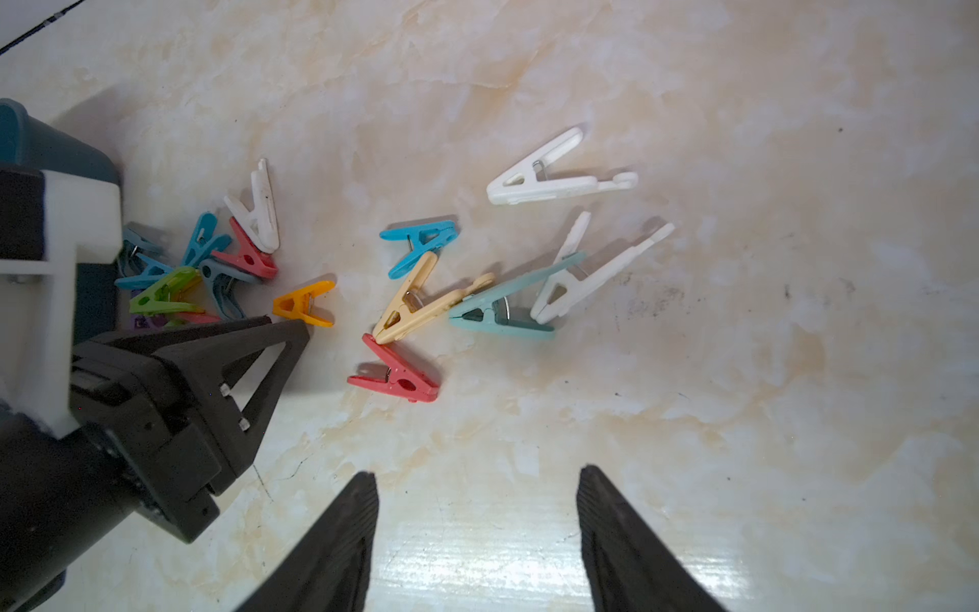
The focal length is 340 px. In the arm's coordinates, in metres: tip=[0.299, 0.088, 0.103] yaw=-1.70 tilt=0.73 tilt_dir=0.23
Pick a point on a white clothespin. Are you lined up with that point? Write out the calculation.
White clothespin: pixel (514, 187)
Where the gripper would land if lowered straight down: (536, 438)
Error right in the image ~ -0.006 m
Error up in the image ~ 0.130 m
Image right, in the arm's axes = (cos(yaw), sin(yaw)) = (cos(-1.70), sin(-1.70)) = (-0.129, -0.992)
Image up, in the arm's axes = (-sin(yaw), cos(yaw)) = (0.992, -0.129)
Move = error right * image right + error up * image up = -0.006 * (-0.129, -0.992) + 0.130 * (0.992, -0.129) = (0.130, -0.011) m
New position = tip + move = (0.299, 0.088) + (0.130, -0.011) = (0.429, 0.077) m
Length of the move = sqrt(0.130**2 + (-0.011)**2) = 0.130 m
Lined up (within 0.02 m)? 0.130 >= 0.02, so no
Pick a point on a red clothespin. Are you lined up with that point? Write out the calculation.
Red clothespin: pixel (406, 383)
Where the gripper would land if lowered straight down: (536, 438)
Error right in the image ~ -0.075 m
Error up in the image ~ 0.027 m
Image right, in the arm's axes = (cos(yaw), sin(yaw)) = (cos(-1.70), sin(-1.70)) = (-0.129, -0.992)
Image up, in the arm's axes = (-sin(yaw), cos(yaw)) = (0.992, -0.129)
Move = error right * image right + error up * image up = -0.075 * (-0.129, -0.992) + 0.027 * (0.992, -0.129) = (0.036, 0.071) m
New position = tip + move = (0.299, 0.088) + (0.036, 0.071) = (0.335, 0.159) m
Length of the move = sqrt(0.036**2 + 0.071**2) = 0.080 m
Lined up (within 0.02 m)? 0.080 >= 0.02, so no
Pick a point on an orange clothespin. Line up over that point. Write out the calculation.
Orange clothespin: pixel (290, 304)
Where the gripper would land if lowered straight down: (536, 438)
Error right in the image ~ -0.169 m
Error up in the image ~ 0.076 m
Image right, in the arm's axes = (cos(yaw), sin(yaw)) = (cos(-1.70), sin(-1.70)) = (-0.129, -0.992)
Image up, in the arm's axes = (-sin(yaw), cos(yaw)) = (0.992, -0.129)
Move = error right * image right + error up * image up = -0.169 * (-0.129, -0.992) + 0.076 * (0.992, -0.129) = (0.097, 0.158) m
New position = tip + move = (0.299, 0.088) + (0.097, 0.158) = (0.396, 0.246) m
Length of the move = sqrt(0.097**2 + 0.158**2) = 0.185 m
Lined up before the move (within 0.02 m)? 0.185 >= 0.02, so no
